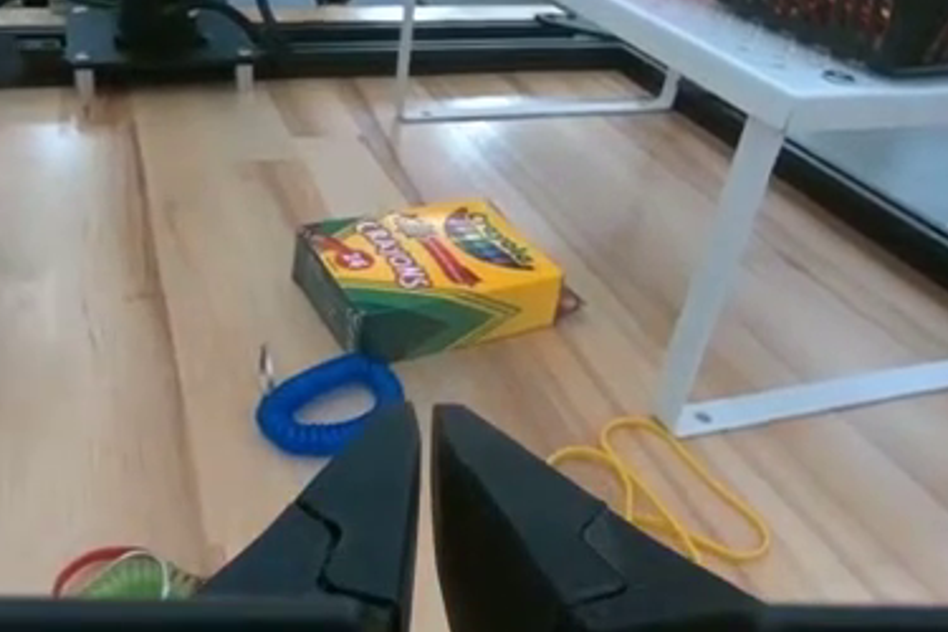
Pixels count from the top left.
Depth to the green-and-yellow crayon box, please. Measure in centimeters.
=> Approx. 33.8 cm.
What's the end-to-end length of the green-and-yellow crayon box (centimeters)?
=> Approx. 10.6 cm.
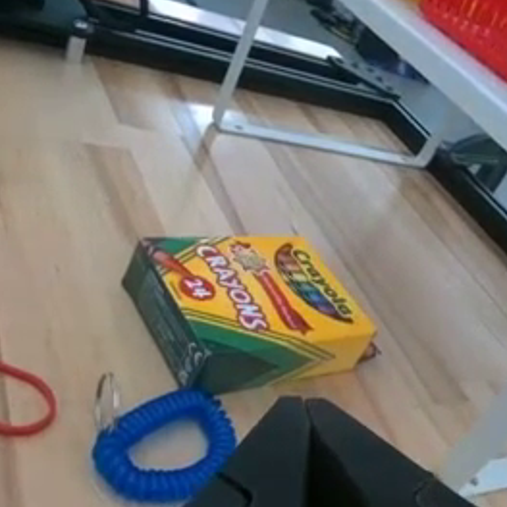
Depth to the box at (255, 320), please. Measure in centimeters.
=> Approx. 26.5 cm.
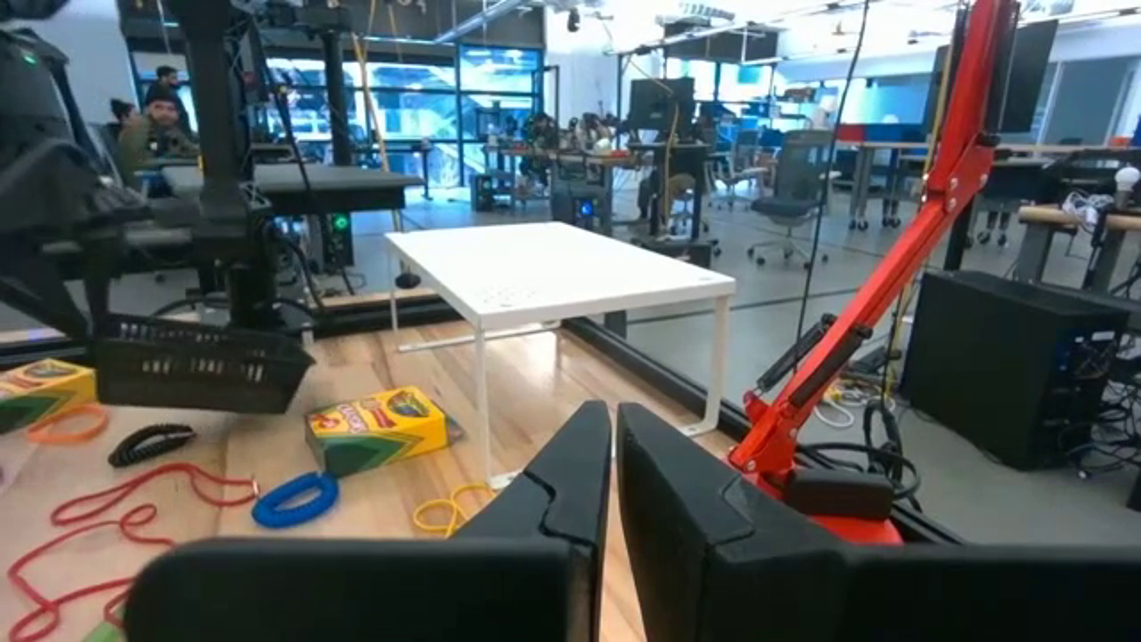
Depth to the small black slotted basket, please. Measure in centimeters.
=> Approx. 44.9 cm.
